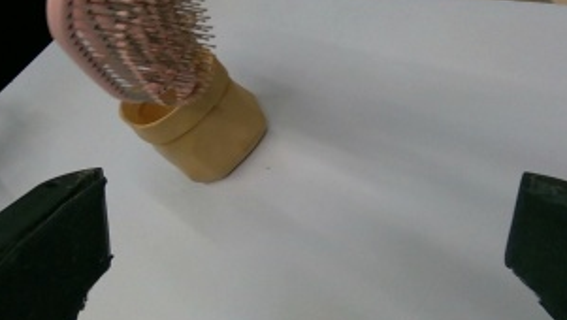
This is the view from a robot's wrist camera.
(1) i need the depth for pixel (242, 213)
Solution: 0.288 m.
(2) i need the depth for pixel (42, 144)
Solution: 0.438 m.
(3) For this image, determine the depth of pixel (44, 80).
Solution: 0.521 m.
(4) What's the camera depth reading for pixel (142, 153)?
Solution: 0.365 m.
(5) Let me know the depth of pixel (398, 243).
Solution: 0.237 m.
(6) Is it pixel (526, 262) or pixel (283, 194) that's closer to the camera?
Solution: Pixel (526, 262).
